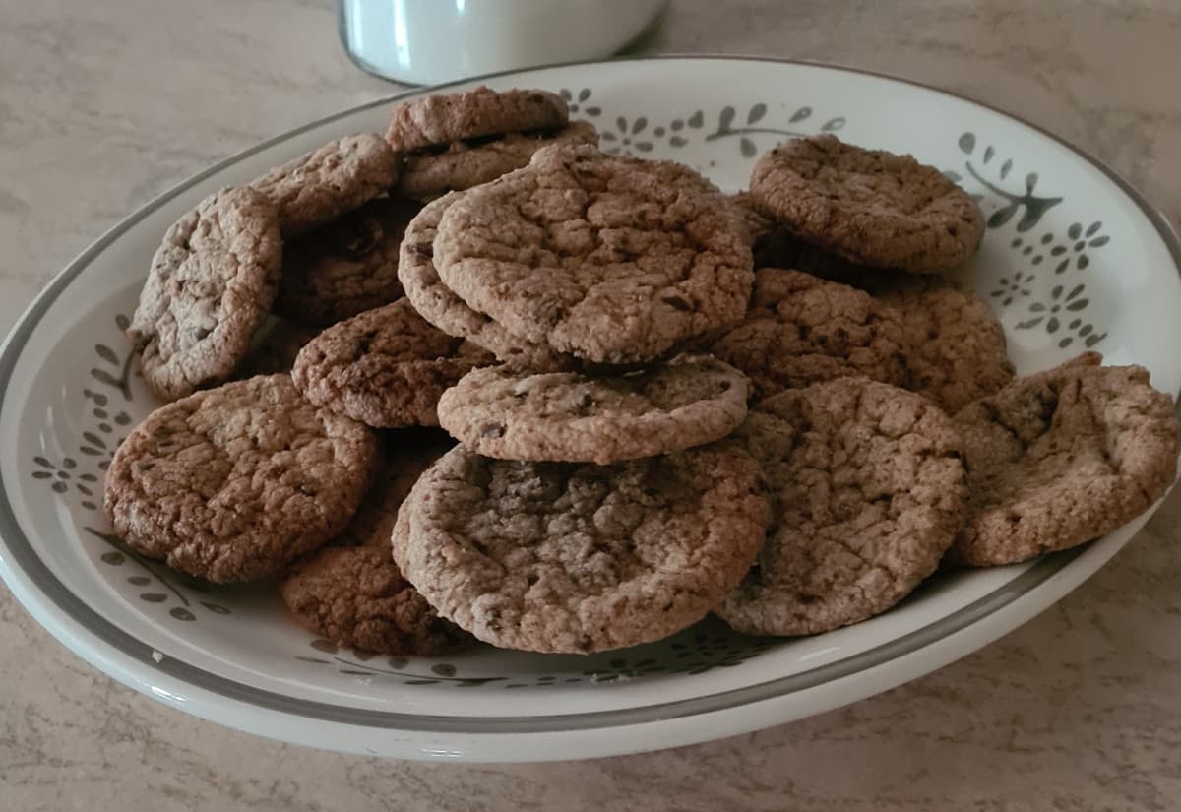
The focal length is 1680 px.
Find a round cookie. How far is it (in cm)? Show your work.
Location: (581, 543)
Edges: (397, 557), (762, 532)
Size in pixels = √((762 − 397)² + (557 − 532)²) = 366 px
True size ≈ 7.3 cm
Distance from the camera = focal length × true size ÷ size in pixels = 1680 × 7.3 ÷ 366 = 33.5 cm
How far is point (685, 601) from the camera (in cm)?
32.0
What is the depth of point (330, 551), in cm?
37.1
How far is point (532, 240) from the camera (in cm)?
35.8
